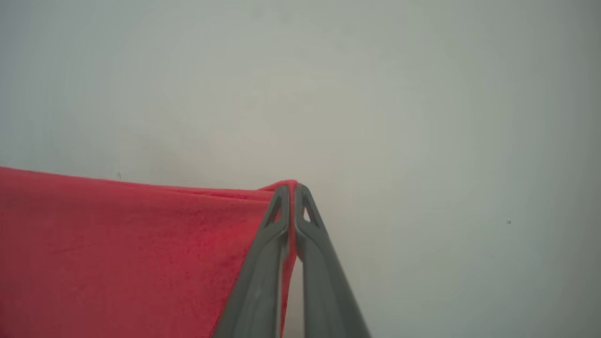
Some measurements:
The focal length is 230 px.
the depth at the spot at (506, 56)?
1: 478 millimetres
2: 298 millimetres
2
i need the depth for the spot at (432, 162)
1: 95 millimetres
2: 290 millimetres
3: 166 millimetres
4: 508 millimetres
2
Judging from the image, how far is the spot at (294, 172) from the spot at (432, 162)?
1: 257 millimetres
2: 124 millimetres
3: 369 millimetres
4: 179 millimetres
4
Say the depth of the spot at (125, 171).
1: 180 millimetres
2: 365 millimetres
2
